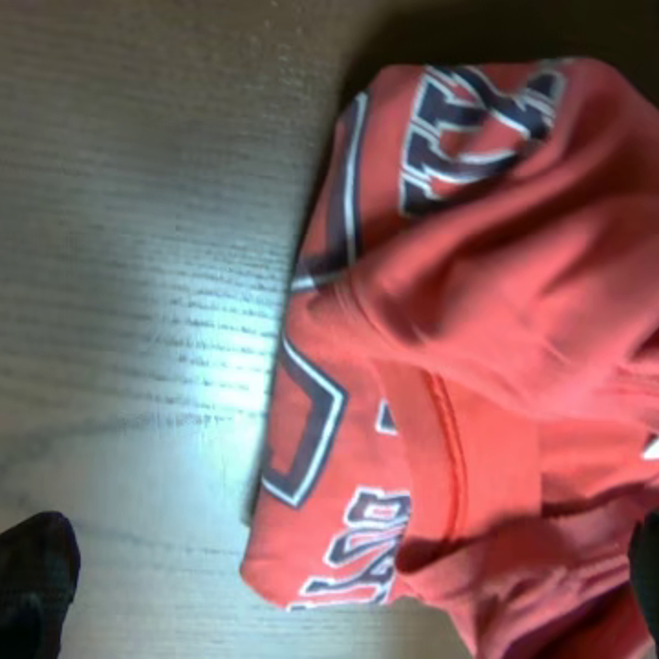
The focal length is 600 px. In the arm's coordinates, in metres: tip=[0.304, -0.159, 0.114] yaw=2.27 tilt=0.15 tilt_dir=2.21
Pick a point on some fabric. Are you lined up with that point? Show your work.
Fabric: pixel (610, 332)
Going straight down, the gripper lands at: (307, 301)
Offset right in the picture: about 0.066 m
Offset up in the picture: about 0.012 m, ignoring height (the point only appears below the landing spot because of the viewpoint)
Picture right, in the arm's axes = (cos(yaw), sin(yaw)) = (cos(2.27), sin(2.27)) = (-0.644, 0.765)
Picture up, in the arm's axes = (-sin(yaw), cos(yaw)) = (-0.765, -0.644)
Move = offset right * picture right + offset up * picture up = 0.066 * (-0.644, 0.765) + 0.012 * (-0.765, -0.644) = (-0.052, 0.043) m
Target = tip + move = (0.304, -0.159) + (-0.052, 0.043) = (0.252, -0.116) m
Distance to move = sqrt((-0.052)^2 + 0.043^2) = 0.067 m
Lined up (within 0.02 m)? 0.067 >= 0.02, so no
